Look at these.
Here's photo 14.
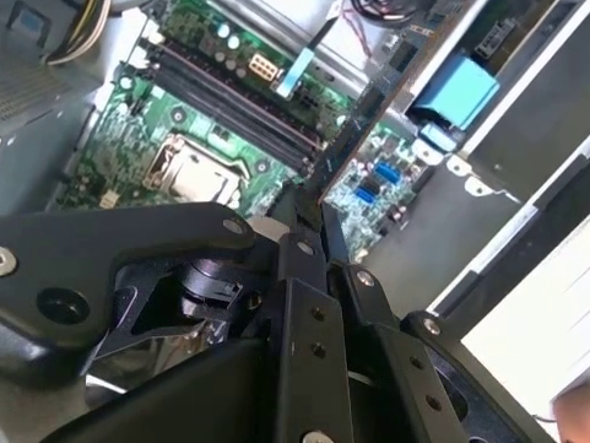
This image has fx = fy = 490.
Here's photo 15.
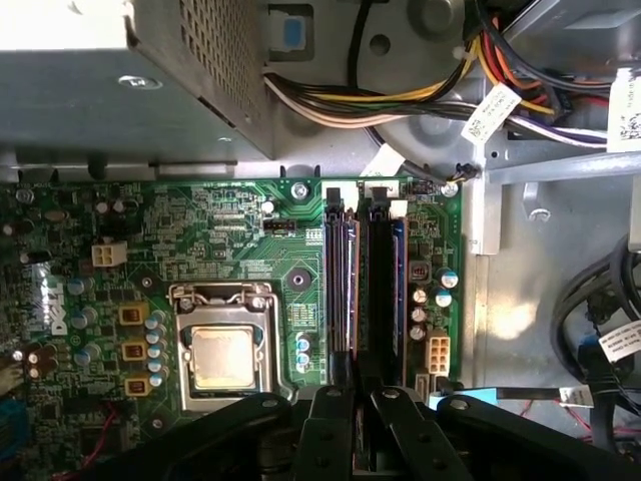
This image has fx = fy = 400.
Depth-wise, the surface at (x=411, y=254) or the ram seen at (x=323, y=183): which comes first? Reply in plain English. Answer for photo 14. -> The ram seen at (x=323, y=183) is nearer the lens.
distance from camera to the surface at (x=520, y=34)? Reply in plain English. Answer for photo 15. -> 14 cm from the camera.
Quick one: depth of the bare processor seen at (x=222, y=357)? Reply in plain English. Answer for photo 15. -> Somewhere near 20 cm.
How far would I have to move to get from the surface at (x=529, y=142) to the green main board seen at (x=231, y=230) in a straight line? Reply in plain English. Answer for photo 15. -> About 15 cm apart.
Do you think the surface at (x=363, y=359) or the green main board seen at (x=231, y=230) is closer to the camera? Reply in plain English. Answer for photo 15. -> The surface at (x=363, y=359) is nearer.
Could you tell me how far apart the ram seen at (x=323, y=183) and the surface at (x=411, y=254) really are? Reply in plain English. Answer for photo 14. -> That's roughly 22 cm.
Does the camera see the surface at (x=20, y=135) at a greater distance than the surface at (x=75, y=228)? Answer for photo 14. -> Yep.
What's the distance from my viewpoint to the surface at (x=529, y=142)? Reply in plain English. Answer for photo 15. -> 19 cm or so.
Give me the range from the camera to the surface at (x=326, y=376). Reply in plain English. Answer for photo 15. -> 20 cm or so.
